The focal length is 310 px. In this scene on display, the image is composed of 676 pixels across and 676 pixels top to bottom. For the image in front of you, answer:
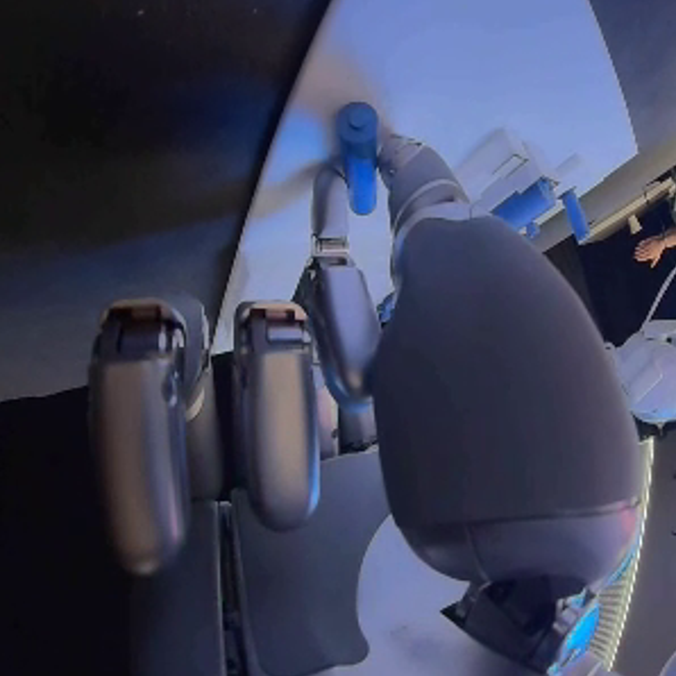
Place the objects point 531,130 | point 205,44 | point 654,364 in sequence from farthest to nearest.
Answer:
point 654,364 → point 531,130 → point 205,44

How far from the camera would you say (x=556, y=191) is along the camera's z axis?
20.8 centimetres

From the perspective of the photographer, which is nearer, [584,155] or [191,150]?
[191,150]

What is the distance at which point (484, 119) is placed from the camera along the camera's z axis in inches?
4.44

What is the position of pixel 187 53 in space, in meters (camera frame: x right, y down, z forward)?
(-0.043, -0.057, 0.062)

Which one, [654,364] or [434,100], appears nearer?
[434,100]

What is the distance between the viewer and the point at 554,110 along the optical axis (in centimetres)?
11.5

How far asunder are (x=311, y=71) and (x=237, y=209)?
0.071m

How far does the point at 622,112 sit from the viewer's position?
0.422ft

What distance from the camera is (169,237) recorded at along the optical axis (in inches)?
5.20

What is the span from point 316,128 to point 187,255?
95 millimetres

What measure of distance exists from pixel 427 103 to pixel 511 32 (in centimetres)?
3.9

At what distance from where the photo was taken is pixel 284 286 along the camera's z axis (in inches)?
8.47

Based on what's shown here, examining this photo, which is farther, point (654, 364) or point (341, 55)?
point (654, 364)

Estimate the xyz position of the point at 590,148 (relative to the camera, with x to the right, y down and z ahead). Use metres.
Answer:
(0.200, -0.115, 0.166)

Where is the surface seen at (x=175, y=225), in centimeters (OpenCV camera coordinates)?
(-7.6, -3.8, 12.7)

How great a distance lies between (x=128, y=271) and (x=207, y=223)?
0.054 meters

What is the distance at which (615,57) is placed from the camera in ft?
0.270

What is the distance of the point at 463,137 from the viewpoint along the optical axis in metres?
0.123

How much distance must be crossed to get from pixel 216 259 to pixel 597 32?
21.4cm

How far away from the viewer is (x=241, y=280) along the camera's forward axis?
0.614ft

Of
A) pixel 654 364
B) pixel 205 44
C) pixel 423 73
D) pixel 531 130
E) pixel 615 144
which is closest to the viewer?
pixel 205 44
